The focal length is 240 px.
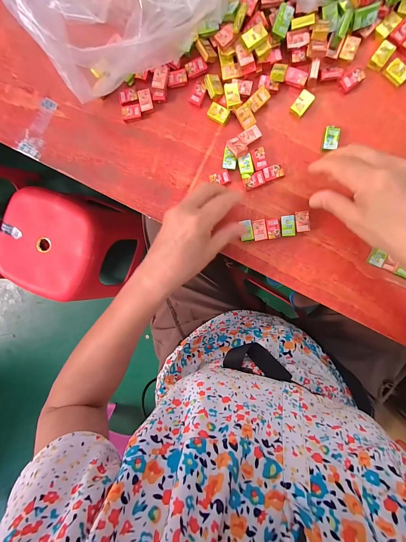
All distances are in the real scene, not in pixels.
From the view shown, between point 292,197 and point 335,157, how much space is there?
7.4 centimetres

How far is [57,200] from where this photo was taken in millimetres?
663

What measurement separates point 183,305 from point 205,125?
11.42 inches

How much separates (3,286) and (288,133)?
1.27 meters

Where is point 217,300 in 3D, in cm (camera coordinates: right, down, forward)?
(2.8, 5.6, 46.6)

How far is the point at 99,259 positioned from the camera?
70.7 cm

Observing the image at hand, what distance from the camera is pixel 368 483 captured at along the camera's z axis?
19.8cm

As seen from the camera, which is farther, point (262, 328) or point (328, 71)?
point (262, 328)

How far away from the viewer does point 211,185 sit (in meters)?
0.26

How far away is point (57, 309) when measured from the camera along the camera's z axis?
3.806 ft

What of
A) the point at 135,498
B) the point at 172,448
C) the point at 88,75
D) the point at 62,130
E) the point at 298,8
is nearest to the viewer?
the point at 135,498

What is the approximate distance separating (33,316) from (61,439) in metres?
1.10

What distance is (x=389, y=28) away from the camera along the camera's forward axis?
275 millimetres

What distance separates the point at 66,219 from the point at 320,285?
65.6cm

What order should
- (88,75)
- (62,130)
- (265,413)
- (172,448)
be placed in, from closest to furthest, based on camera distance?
(172,448), (265,413), (88,75), (62,130)

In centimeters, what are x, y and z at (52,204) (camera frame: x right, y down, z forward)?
(-41.5, -18.4, 66.9)

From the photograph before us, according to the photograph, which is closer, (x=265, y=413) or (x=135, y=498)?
(x=135, y=498)

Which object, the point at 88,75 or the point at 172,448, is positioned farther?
the point at 88,75

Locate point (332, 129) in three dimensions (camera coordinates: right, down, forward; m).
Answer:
(0.156, -0.170, 0.292)

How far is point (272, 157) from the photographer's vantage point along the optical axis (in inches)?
12.22

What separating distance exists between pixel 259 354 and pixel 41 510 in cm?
25.2

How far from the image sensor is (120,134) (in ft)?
1.08

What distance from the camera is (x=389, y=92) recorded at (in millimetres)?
286
